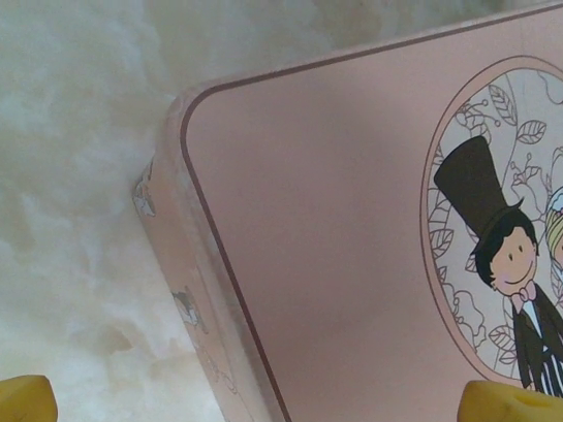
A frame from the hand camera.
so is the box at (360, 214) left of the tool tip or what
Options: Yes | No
No
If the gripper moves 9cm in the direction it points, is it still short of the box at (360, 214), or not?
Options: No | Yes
No
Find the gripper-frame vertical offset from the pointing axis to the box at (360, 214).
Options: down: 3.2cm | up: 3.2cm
up: 3.2cm
